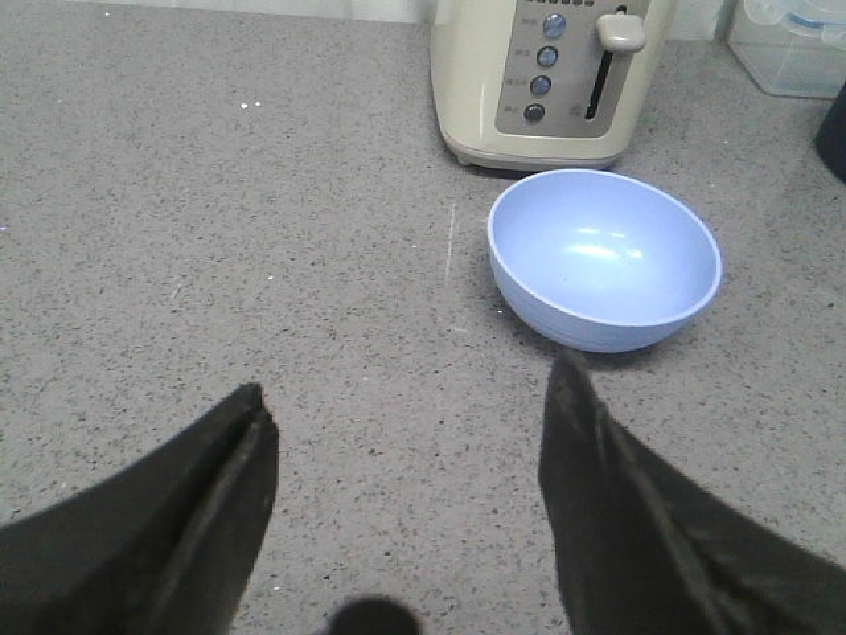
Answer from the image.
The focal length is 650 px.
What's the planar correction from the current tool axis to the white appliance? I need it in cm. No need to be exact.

right by 8 / up by 5

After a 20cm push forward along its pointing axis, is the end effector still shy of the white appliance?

Yes

